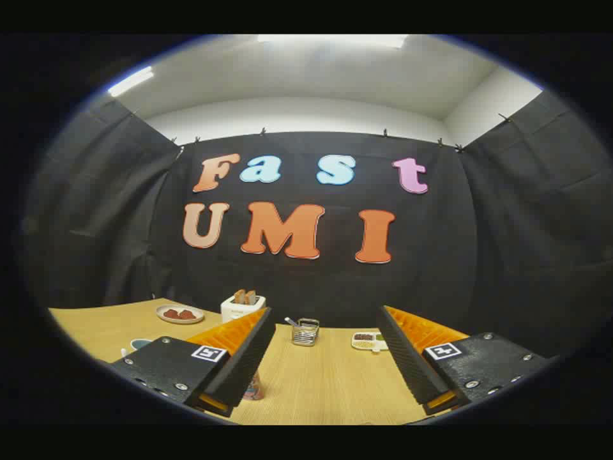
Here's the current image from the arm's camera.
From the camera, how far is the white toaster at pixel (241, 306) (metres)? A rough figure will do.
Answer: Depth: 0.59 metres.
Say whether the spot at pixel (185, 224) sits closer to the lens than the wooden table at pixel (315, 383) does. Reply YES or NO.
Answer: NO
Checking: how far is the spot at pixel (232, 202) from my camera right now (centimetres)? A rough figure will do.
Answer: Estimated at 101 centimetres.
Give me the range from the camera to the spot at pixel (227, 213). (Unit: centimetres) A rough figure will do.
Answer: Roughly 100 centimetres.
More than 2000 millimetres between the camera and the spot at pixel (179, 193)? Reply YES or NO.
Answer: NO
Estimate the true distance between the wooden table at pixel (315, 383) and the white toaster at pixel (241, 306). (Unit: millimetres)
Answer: That's roughly 344 millimetres.
